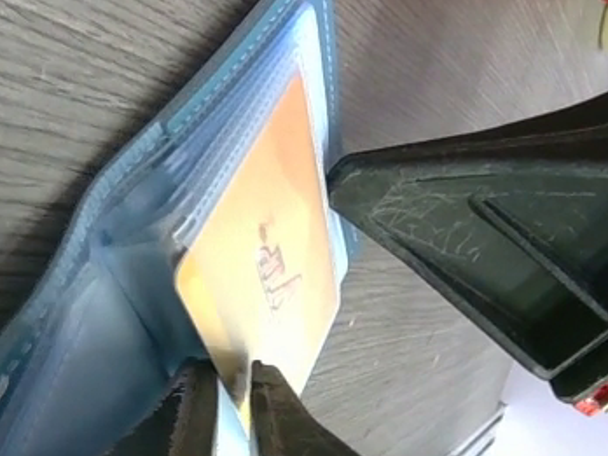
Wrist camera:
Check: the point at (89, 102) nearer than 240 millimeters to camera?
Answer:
Yes
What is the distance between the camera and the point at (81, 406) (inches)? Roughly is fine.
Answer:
4 inches
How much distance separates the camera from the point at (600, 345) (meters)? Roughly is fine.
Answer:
0.18 meters
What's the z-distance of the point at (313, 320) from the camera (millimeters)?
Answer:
184 millimeters
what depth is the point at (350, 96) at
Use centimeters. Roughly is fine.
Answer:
20 centimeters
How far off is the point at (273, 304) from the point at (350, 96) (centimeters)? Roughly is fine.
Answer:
7 centimeters
